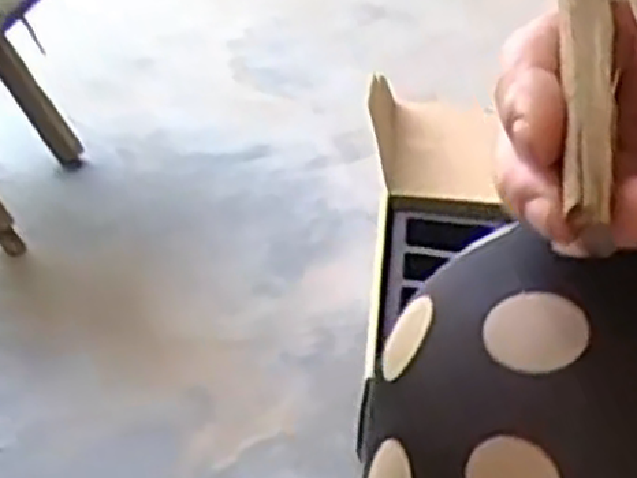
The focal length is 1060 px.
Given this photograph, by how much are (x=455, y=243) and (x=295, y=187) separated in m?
0.26

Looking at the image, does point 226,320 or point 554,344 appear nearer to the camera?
point 554,344

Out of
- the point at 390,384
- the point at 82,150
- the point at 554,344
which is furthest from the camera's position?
the point at 82,150

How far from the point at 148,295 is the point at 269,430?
0.717ft

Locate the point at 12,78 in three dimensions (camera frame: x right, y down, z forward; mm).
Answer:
(-324, -169, 1152)

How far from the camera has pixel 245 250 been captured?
104.6cm

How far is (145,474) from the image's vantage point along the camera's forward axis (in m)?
0.81

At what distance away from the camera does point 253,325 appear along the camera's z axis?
3.170ft

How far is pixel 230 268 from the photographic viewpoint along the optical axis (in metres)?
1.03

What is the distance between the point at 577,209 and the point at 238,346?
739 millimetres

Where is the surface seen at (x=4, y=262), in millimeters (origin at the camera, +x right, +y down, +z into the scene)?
(-298, 24, 1024)

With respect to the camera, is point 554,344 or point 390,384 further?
point 390,384

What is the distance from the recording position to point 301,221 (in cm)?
111.5

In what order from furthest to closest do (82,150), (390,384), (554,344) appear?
1. (82,150)
2. (390,384)
3. (554,344)

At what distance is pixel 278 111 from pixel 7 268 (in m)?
0.47

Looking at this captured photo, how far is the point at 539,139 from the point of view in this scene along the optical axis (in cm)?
24.0

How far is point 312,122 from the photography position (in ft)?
4.43

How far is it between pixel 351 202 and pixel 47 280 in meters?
0.34

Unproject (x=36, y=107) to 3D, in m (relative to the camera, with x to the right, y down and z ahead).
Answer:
(-0.307, -0.143, 1.180)

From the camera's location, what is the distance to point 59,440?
830 millimetres

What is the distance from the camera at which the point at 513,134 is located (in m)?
0.25

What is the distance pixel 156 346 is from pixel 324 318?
0.15m
